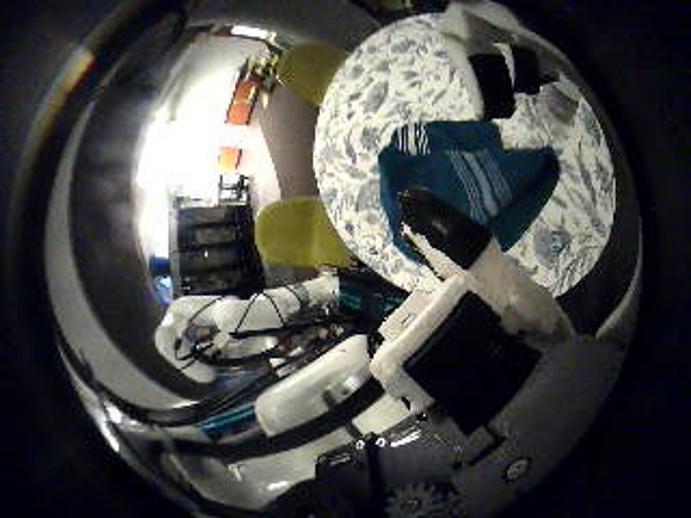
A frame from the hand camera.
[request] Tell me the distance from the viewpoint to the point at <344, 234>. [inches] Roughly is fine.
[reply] 20in
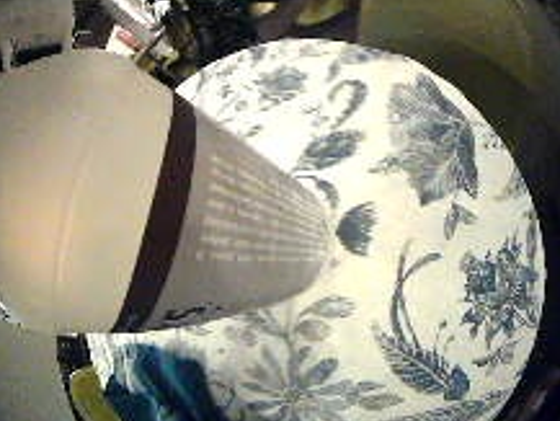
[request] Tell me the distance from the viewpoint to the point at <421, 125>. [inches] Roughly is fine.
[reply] 5in
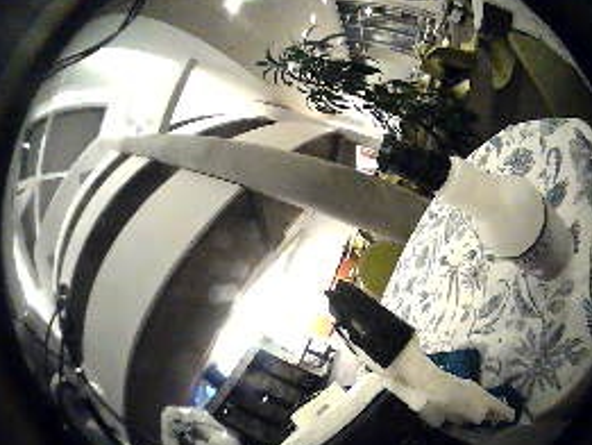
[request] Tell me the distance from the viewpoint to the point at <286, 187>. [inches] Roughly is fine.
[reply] 77in
